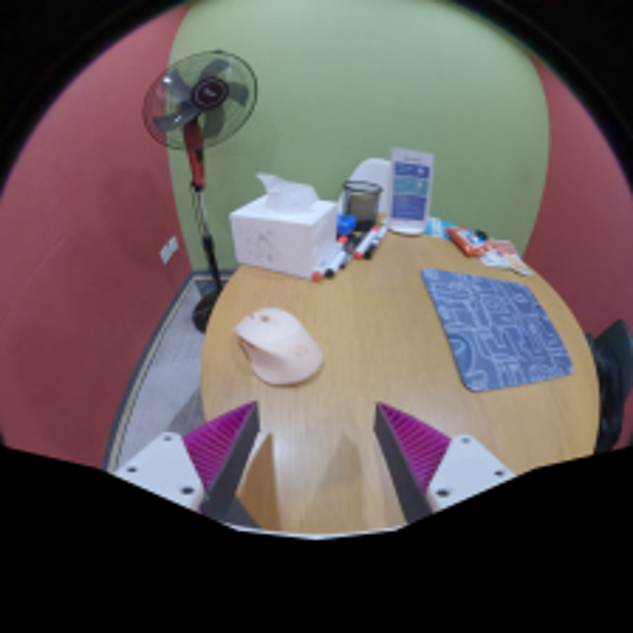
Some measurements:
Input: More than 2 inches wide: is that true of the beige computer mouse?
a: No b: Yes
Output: b
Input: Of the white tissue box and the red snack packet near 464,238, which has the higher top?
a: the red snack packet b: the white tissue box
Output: b
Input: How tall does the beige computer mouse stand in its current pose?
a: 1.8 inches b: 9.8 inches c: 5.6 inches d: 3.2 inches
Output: a
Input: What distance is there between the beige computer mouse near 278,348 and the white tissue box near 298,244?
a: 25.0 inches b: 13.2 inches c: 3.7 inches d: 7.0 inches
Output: d
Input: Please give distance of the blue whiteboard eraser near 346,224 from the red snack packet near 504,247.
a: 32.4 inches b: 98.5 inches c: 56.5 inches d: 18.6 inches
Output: d
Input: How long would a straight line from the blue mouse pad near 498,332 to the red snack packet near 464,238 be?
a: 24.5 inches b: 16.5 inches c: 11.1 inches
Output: c
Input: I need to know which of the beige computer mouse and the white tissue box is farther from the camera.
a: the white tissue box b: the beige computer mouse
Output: a
